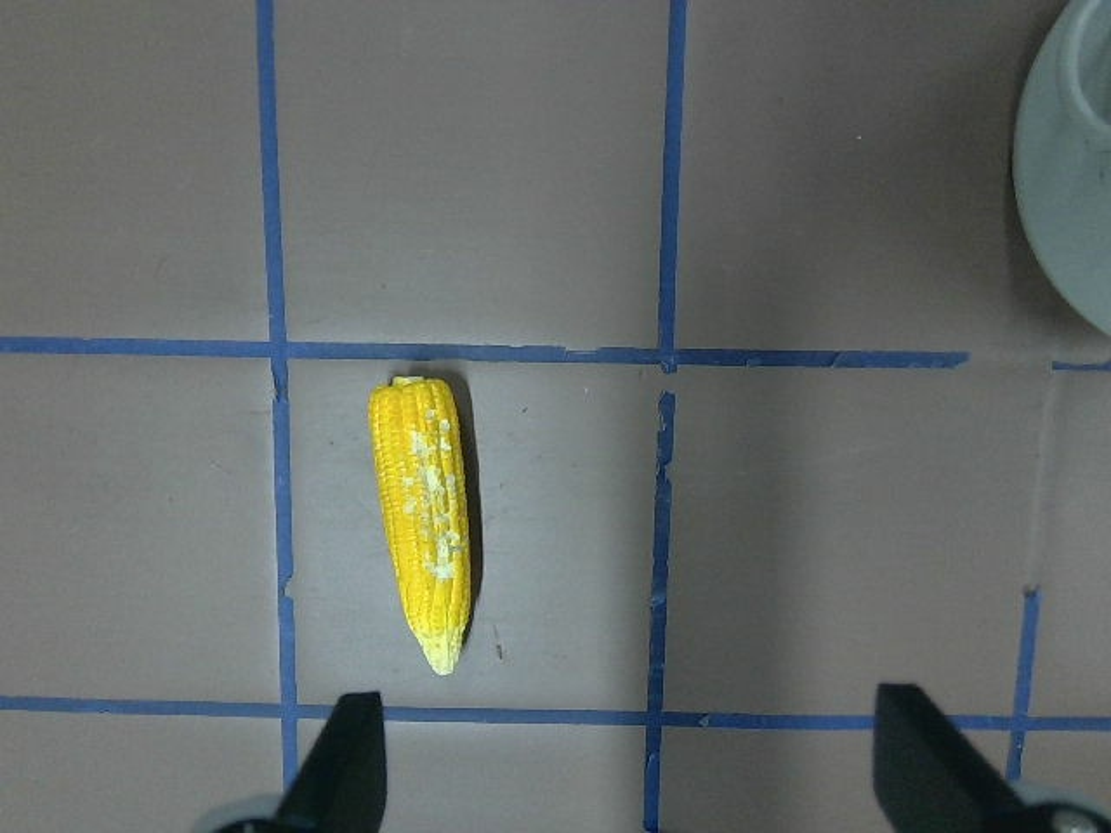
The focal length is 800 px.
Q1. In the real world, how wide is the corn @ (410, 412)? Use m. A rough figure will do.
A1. Around 0.05 m

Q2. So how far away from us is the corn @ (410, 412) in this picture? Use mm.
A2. Around 468 mm

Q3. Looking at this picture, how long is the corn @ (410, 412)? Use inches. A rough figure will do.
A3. Around 7 in

